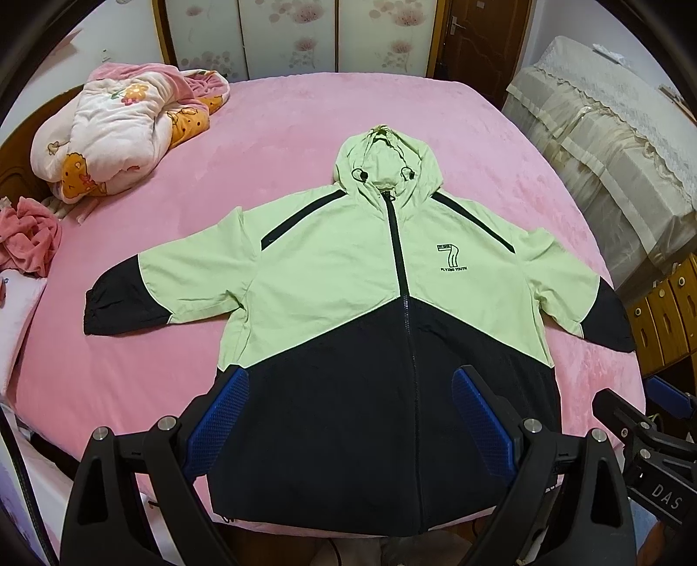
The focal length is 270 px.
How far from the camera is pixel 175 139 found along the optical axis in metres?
0.67

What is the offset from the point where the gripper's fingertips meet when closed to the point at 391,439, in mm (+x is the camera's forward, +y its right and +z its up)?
(172, 57, -147)

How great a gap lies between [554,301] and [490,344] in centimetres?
16.9

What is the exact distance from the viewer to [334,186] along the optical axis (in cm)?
52.4

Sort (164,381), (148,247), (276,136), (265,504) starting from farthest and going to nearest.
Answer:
(276,136)
(148,247)
(164,381)
(265,504)

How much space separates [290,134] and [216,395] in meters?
0.79

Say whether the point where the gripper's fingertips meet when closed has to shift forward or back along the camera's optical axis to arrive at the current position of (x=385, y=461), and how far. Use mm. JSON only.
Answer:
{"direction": "forward", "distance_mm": 157}

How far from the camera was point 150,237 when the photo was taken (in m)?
0.47

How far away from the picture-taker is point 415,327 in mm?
380

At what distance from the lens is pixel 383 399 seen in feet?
1.08

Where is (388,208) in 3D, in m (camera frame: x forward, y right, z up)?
(0.497, 0.081, 0.168)

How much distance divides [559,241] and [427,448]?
500 millimetres

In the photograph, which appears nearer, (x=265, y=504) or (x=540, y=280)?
(x=265, y=504)

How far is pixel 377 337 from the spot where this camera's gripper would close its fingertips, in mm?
247

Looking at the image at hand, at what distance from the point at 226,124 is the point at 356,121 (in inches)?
18.55

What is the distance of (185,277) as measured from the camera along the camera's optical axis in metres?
0.42

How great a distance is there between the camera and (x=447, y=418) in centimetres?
31.5

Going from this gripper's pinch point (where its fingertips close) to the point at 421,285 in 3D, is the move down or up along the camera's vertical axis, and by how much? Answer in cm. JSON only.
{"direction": "up", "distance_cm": 5.1}

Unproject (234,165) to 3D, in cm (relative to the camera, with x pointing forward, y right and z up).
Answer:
(59.8, -29.4, 34.0)

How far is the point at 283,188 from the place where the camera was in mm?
538

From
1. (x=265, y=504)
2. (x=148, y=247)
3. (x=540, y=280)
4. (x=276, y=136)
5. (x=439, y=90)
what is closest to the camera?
(x=265, y=504)

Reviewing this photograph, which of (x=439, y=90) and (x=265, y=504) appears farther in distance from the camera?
(x=439, y=90)

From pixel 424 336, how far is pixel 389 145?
1.643 feet

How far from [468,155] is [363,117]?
0.35 metres

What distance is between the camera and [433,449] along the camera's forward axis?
29.4 cm

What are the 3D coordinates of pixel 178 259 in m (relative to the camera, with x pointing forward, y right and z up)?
(0.439, -0.322, 0.069)

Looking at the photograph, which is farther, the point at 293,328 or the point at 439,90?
the point at 439,90
